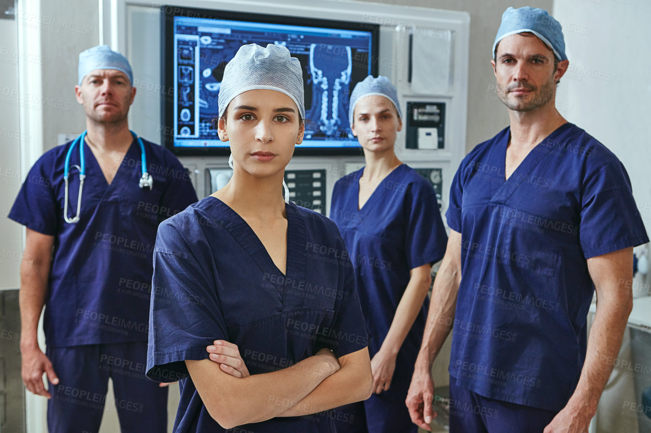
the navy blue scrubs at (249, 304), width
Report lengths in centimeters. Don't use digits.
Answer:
Forty-eight centimetres
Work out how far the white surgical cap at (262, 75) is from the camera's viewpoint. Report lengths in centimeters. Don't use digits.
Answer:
One hundred seventy-one centimetres
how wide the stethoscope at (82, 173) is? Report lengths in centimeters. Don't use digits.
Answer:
Twenty-seven centimetres
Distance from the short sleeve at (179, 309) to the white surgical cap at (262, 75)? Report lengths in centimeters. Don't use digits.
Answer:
Fifty-three centimetres
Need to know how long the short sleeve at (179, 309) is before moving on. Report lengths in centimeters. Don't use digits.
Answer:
Thirty-two centimetres
